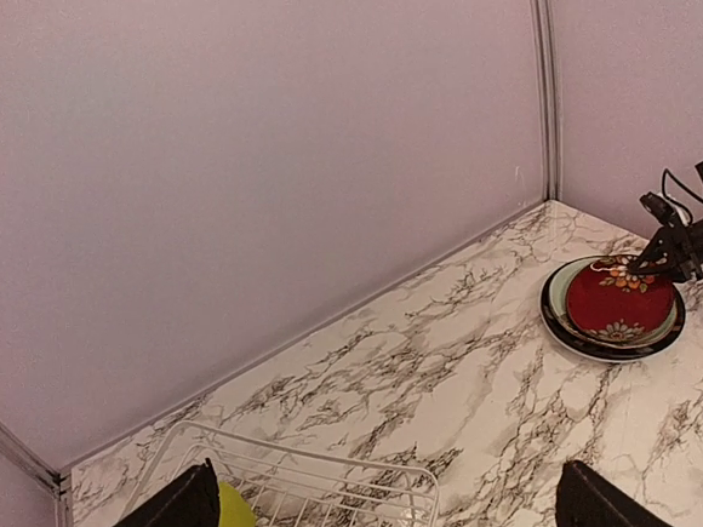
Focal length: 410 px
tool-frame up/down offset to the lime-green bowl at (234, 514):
10.5in down.
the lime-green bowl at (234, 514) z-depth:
13.5in.
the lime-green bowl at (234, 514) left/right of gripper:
Left.
